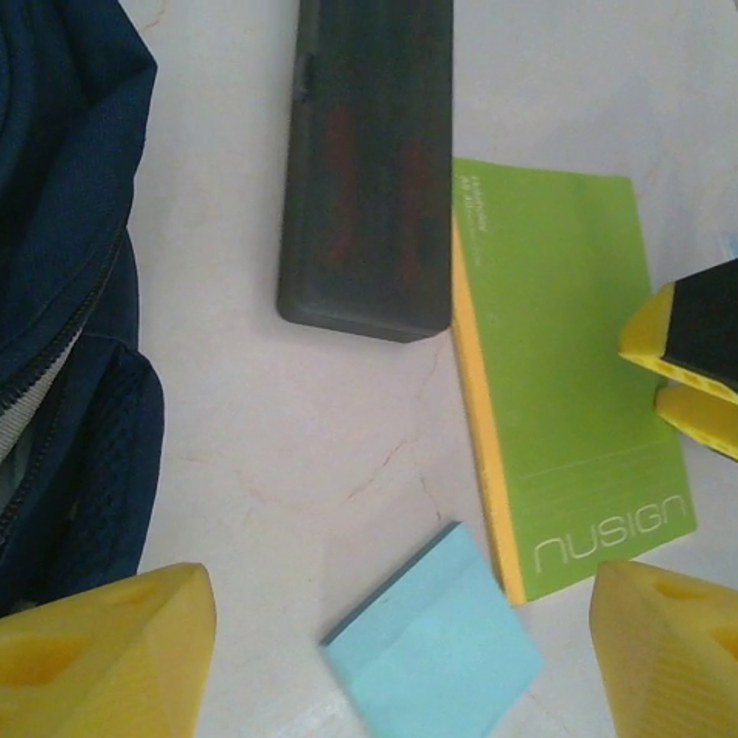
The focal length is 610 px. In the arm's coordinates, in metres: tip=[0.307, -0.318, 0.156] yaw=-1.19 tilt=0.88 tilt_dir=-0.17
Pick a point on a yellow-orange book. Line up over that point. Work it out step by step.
Yellow-orange book: pixel (492, 462)
Where the gripper would land: (192, 554)
Gap right in the picture ≈ 0.130 m
Gap up in the picture ≈ 0.037 m
Picture right, in the arm's axes = (cos(yaw), sin(yaw)) = (cos(-1.19), sin(-1.19)) = (0.372, -0.928)
Picture up, in the arm's axes = (-sin(yaw), cos(yaw)) = (0.928, 0.372)
Move = gap right * picture right + gap up * picture up = 0.130 * (0.372, -0.928) + 0.037 * (0.928, 0.372) = (0.083, -0.107) m
New position = tip + move = (0.307, -0.318) + (0.083, -0.107) = (0.390, -0.425) m
Distance to move = sqrt(0.083^2 + (-0.107)^2) = 0.135 m
Lined up before the move (within 0.02 m)? 0.135 >= 0.02, so no
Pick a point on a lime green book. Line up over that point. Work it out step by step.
Lime green book: pixel (561, 385)
Where the gripper would land: (192, 554)
Gap right in the picture ≈ 0.177 m
Gap up in the picture ≈ 0.078 m
Picture right, in the arm's axes = (cos(yaw), sin(yaw)) = (cos(-1.19), sin(-1.19)) = (0.372, -0.928)
Picture up, in the arm's axes = (-sin(yaw), cos(yaw)) = (0.928, 0.372)
Move = gap right * picture right + gap up * picture up = 0.177 * (0.372, -0.928) + 0.078 * (0.928, 0.372) = (0.138, -0.135) m
New position = tip + move = (0.307, -0.318) + (0.138, -0.135) = (0.445, -0.453) m
Distance to move = sqrt(0.138^2 + (-0.135)^2) = 0.193 m
Lined up before the move (within 0.02 m)? 0.193 >= 0.02, so no
